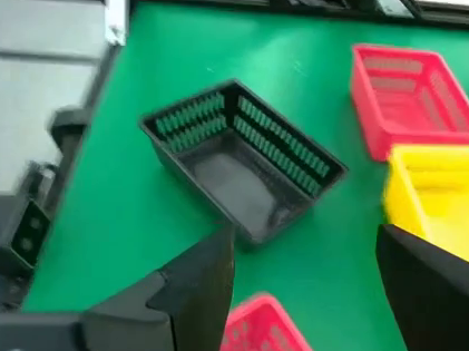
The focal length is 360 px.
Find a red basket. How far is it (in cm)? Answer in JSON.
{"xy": [414, 107], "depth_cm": 44.6}
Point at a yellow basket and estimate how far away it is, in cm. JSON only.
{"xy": [461, 197], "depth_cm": 34.8}
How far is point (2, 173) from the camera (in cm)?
124.1
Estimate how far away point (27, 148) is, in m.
1.323
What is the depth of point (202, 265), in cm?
7.6
